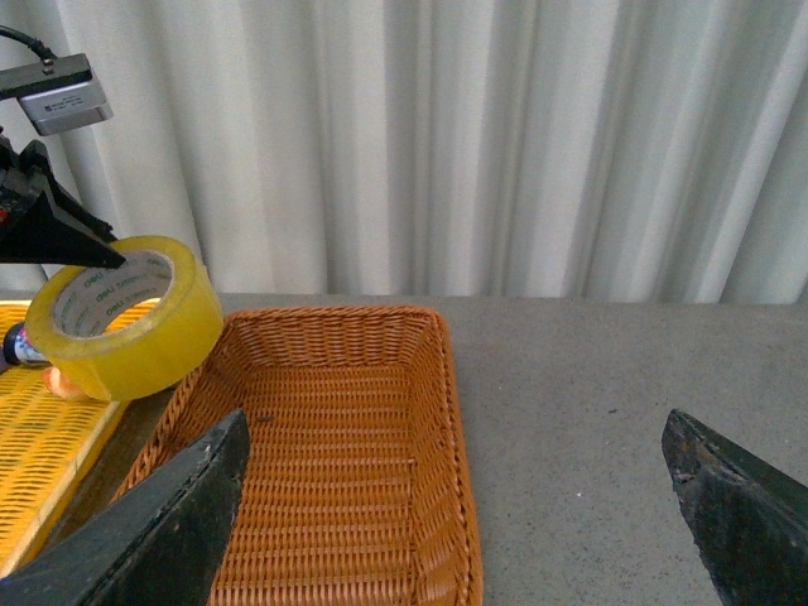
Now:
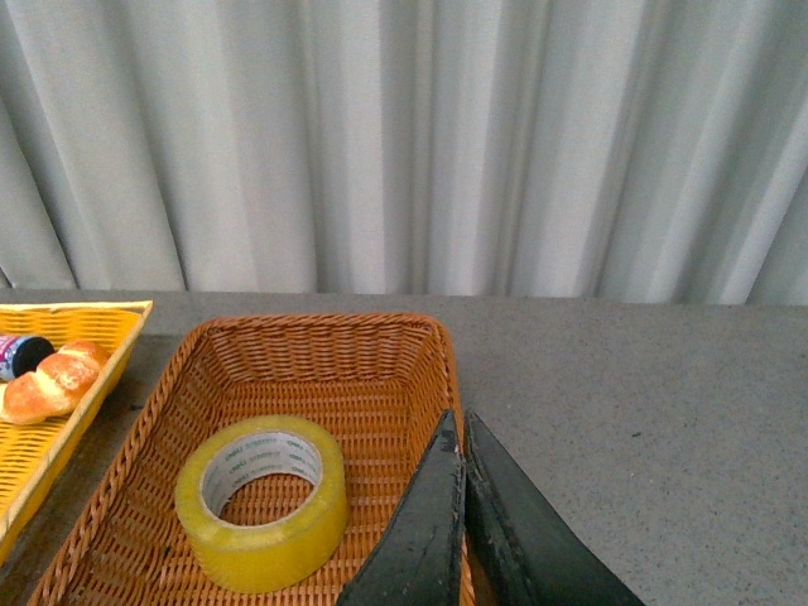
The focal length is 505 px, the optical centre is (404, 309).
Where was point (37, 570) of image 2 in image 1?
[94, 514]
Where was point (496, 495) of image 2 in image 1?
on the gripper
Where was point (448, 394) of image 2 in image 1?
[445, 370]
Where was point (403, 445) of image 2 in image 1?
[405, 417]
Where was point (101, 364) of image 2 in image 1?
hidden
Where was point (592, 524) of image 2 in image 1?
[570, 482]
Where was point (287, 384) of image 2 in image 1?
[302, 368]
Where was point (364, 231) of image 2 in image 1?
[370, 237]
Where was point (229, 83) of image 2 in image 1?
[253, 106]
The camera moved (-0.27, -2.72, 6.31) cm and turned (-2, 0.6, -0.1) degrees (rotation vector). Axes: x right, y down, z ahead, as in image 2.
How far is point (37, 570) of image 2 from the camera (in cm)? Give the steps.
Same point in image 1: (94, 514)
Lens distortion: small
With the camera's turn undone = (94, 514) rotated by (2, -0.6, 0.1) degrees = (91, 494)
Parallax in y = 494 - 570 = -76 px
Pixels from centre = 494 - 309 = 185 px
Depth = (focal length * move down - pixels from centre * move ahead) / parallax = (505 * (-2.72) - 185 * 6.31) / (-76) = (-1373.6 - 1167.35) / (-76) = -2540.95 / (-76) = 33.4 cm
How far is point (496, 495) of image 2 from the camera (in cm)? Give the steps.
Same point in image 1: it moves with the camera, so can't triangulate
Depth: about 7.3 cm
